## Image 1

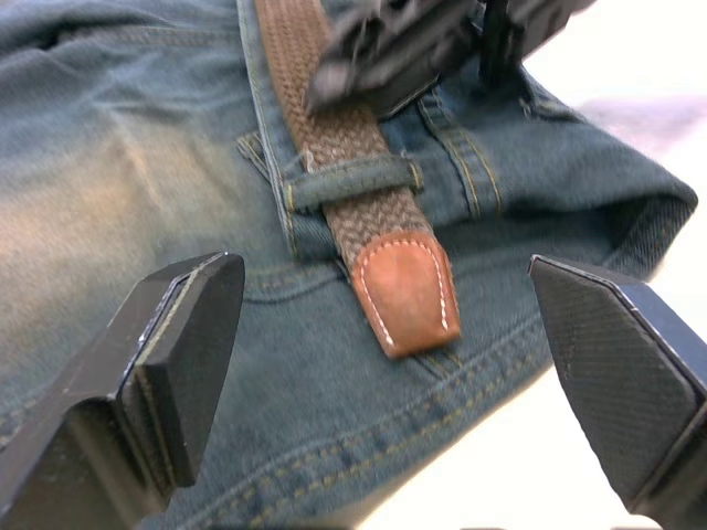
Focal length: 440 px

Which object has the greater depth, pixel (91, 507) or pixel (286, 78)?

Of pixel (91, 507) and pixel (286, 78), the more remote from the camera is pixel (286, 78).

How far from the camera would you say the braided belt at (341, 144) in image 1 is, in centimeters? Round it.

The braided belt at (341, 144) in image 1 appears at a camera distance of 17 centimetres.

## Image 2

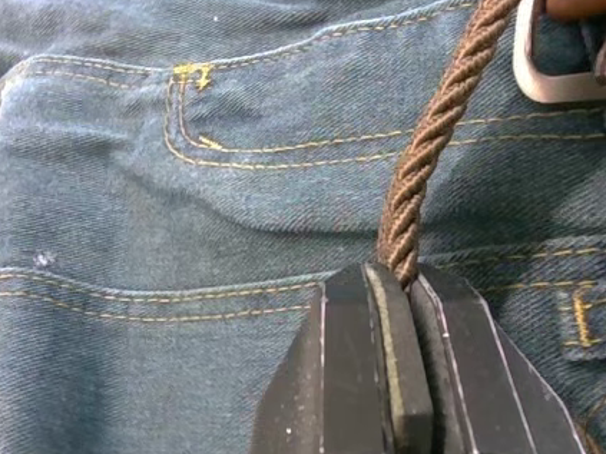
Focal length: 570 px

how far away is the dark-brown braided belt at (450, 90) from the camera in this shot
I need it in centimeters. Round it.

The dark-brown braided belt at (450, 90) lies at roughly 8 centimetres from the camera.

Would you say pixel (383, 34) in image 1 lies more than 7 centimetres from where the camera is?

yep

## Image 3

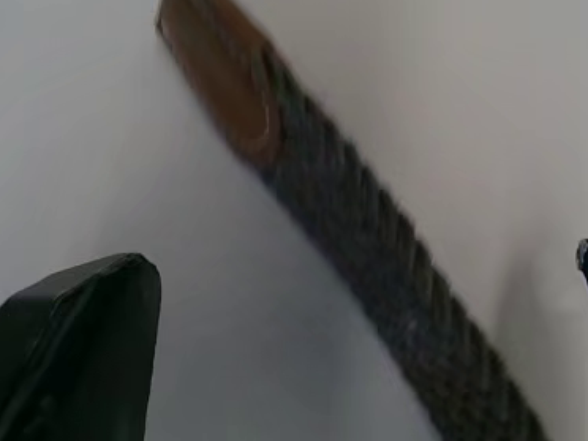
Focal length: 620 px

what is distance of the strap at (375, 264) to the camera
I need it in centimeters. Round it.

The z-distance from the camera to the strap at (375, 264) is 10 centimetres.

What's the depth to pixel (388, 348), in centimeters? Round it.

The depth of pixel (388, 348) is 11 centimetres.

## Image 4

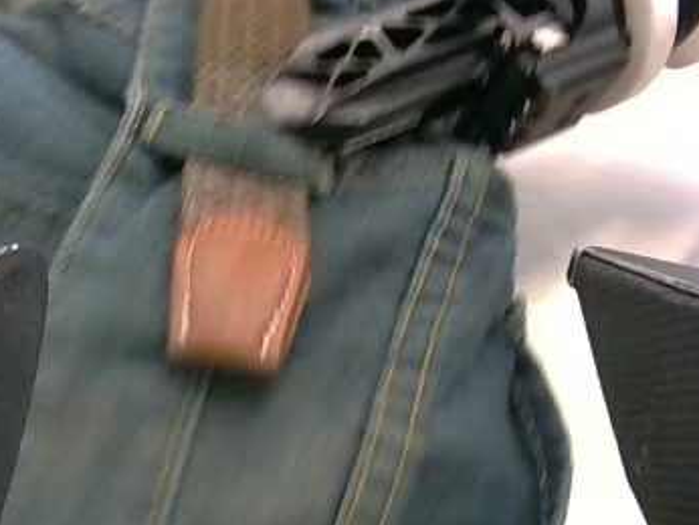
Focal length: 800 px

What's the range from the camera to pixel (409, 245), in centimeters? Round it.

The picture puts pixel (409, 245) at a depth of 23 centimetres.

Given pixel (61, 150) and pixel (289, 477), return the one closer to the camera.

Of the two, pixel (61, 150) and pixel (289, 477), the one nearest the camera is pixel (289, 477).

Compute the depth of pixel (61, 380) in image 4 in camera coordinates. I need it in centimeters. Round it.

Judging by eye, pixel (61, 380) in image 4 is 18 centimetres from the camera.

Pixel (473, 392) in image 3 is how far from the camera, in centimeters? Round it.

The distance between the lens and pixel (473, 392) in image 3 is 9 centimetres.

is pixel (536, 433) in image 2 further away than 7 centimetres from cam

nope

